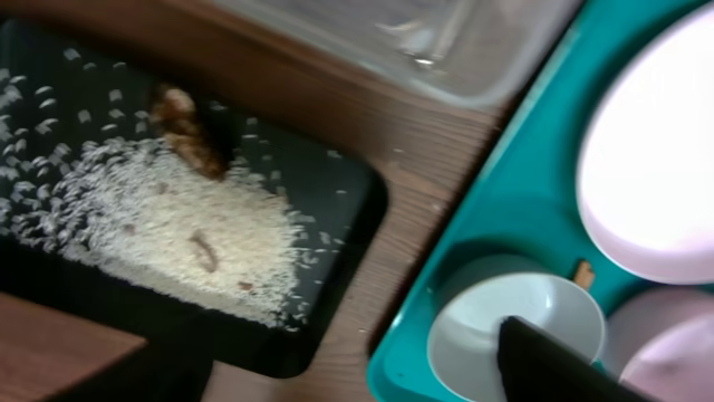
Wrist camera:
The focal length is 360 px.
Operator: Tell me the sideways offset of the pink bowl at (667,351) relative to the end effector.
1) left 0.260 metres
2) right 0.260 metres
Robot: 2
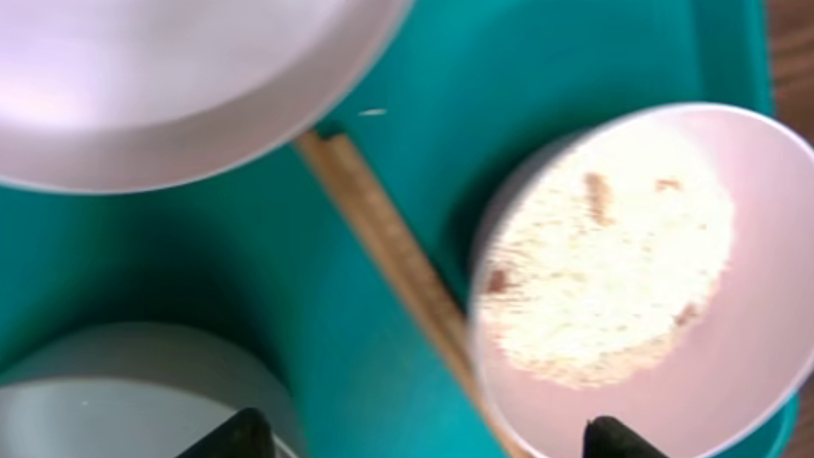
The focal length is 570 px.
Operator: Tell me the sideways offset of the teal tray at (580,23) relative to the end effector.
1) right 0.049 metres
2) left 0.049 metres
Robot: 1
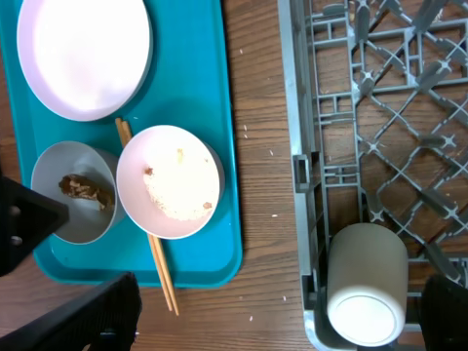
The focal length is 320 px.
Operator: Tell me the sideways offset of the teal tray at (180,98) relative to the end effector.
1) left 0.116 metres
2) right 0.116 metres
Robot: 1
